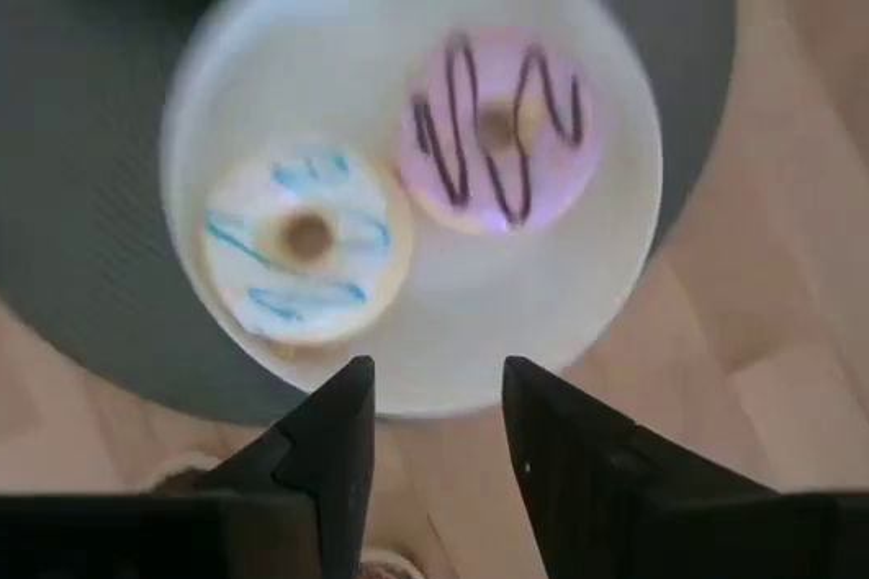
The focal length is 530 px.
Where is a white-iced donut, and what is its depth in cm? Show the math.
Location: (308, 219)
Endpoints: (208, 270), (409, 218)
Span in the image = √((409 - 208)² + (270 - 218)²) = 208 px
Real span ≈ 7.9 cm
Depth = focal length × real span / span in the image = 530 × 7.9 / 208 = 20.1 cm
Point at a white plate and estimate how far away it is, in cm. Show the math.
Location: (300, 66)
Endpoints: (166, 208), (657, 208)
Span in the image = 657 - 166 = 491 px
Real span ≈ 19.2 cm
Depth = focal length × real span / span in the image = 530 × 19.2 / 491 = 20.7 cm
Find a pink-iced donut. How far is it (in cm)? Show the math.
Location: (501, 133)
Endpoints: (455, 227), (545, 46)
Span in the image = √((545 - 455)² + (227 - 46)²) = 202 px
Real span ≈ 7.5 cm
Depth = focal length × real span / span in the image = 530 × 7.5 / 202 = 19.7 cm
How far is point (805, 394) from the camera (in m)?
0.227
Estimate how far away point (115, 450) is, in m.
0.237
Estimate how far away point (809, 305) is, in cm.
22.8
